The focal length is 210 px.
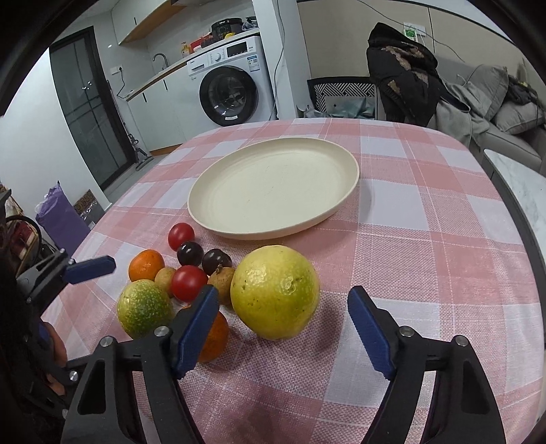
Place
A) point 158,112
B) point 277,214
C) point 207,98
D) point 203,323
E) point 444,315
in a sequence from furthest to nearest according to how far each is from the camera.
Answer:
point 158,112 > point 207,98 > point 277,214 > point 444,315 > point 203,323

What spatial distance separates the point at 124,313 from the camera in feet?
0.351

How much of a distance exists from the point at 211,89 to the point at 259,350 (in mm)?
1622

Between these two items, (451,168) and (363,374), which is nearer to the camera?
(363,374)

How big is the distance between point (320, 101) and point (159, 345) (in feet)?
6.231

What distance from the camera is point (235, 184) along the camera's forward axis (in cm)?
26.6

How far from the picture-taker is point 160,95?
1400mm

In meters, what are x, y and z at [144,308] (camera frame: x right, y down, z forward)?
(-0.094, 0.049, 0.113)

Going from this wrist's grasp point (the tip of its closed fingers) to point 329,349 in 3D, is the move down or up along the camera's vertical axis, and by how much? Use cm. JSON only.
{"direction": "down", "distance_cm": 3.7}

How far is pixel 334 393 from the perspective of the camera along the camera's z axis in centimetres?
9.8

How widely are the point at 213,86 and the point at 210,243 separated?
151.1cm

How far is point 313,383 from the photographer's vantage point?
10.5cm

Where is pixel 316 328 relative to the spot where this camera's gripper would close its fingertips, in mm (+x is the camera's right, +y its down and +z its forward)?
(22, 26, 1)

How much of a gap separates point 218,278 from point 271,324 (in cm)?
5.9

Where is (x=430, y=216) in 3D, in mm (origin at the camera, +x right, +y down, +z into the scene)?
(154, -20, 176)

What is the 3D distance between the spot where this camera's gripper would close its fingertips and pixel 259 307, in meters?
0.032

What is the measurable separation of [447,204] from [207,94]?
1.577m

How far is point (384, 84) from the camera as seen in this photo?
25.72 inches

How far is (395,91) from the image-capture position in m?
0.637

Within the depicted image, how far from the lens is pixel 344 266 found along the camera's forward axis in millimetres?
160

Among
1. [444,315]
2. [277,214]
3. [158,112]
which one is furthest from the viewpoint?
[158,112]

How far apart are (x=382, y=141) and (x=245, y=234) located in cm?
29.2

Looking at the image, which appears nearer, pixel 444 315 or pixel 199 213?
pixel 444 315

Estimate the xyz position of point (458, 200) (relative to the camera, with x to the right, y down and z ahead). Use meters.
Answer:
(0.214, -0.043, 0.183)

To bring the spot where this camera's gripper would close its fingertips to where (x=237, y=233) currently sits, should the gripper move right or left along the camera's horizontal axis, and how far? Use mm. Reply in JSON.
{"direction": "left", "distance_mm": 37}

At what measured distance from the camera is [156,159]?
197.9 centimetres
